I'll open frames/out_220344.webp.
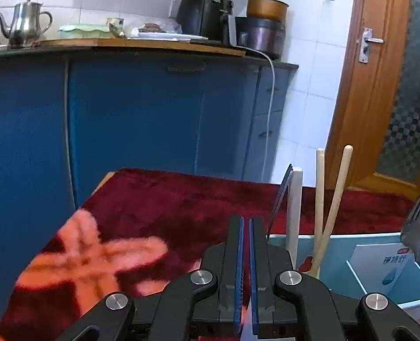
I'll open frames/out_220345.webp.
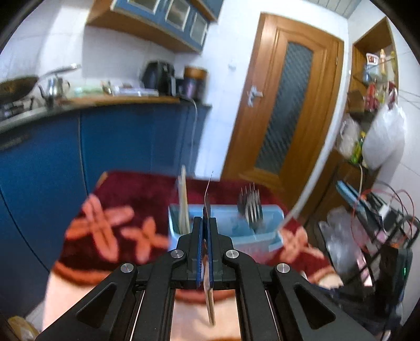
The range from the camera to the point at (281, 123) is 1250 mm.
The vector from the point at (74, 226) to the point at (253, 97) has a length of 1422 mm.
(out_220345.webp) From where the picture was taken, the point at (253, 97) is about 1210 mm away.
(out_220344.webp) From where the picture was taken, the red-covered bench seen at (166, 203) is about 362 mm away.
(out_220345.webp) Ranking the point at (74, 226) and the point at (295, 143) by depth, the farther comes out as the point at (295, 143).
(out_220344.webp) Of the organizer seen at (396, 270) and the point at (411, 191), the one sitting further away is the point at (411, 191).
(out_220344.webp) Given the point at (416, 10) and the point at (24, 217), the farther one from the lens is the point at (416, 10).
